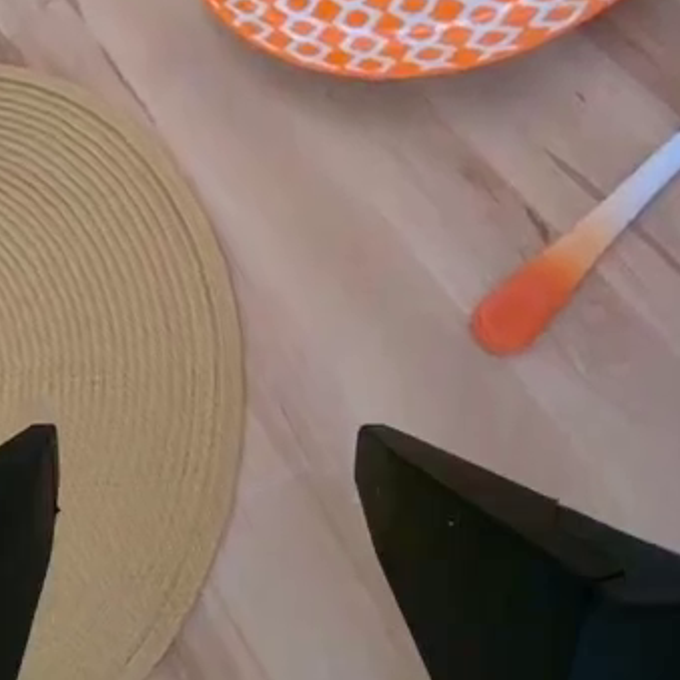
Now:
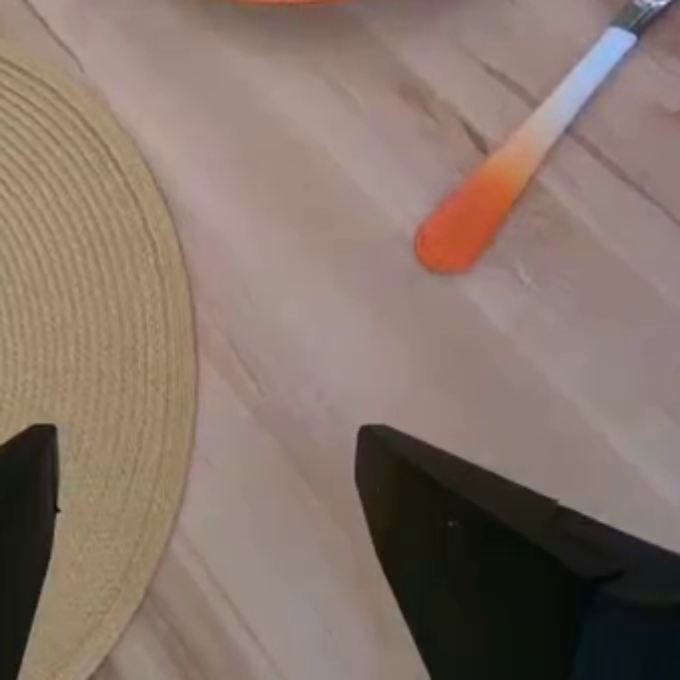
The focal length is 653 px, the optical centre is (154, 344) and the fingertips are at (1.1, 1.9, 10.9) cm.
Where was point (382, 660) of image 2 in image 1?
out of view
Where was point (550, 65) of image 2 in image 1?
[617, 162]
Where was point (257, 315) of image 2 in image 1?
[306, 374]
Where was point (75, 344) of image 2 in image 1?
[121, 375]
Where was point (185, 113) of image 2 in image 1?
[250, 172]
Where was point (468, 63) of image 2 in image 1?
[535, 152]
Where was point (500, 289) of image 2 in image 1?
[553, 375]
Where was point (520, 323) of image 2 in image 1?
[571, 411]
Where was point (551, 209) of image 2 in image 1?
[610, 301]
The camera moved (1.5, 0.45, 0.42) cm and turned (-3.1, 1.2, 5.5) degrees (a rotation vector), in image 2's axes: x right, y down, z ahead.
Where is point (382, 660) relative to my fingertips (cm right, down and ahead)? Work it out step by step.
Match in image 1: out of view, so can't triangulate
Estimated depth ≈ 22.2 cm
Right of the camera ≈ 7.8 cm
Down from the camera ≈ 10.9 cm
From the fingertips = (right, down, depth) − fingertips = (7.8, 10.9, 22.2) − (1.1, 1.9, 10.9) = (6.7, 9.0, 11.3) cm
Between the fingers? no
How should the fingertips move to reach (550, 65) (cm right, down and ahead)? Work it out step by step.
Match in image 1: (617, 162)
Lens distortion: small
Without the rotation = (617, 162) rotated by (3.1, -1.2, -5.5) degrees = (584, 83)
Parallax in x = 584 − 550 = 34 px
Pixels from centre = 584 − 154 = 430 px
Depth = (focal length × move right − pixels from centre × move ahead) ÷ parallax = (653 × 1.5 − 430 × 0.42) ÷ 34 = (979.5 − 180.6) ÷ 34 = 798.9 ÷ 34 = 23.5 cm
Right of the camera ≈ 14.4 cm
Down from the camera ≈ -10.2 cm
From the fingertips = (right, down, depth) − fingertips = (14.4, -10.2, 23.5) − (1.1, 1.9, 10.9) = (13.3, -12.1, 12.6) cm
Between the fingers? no
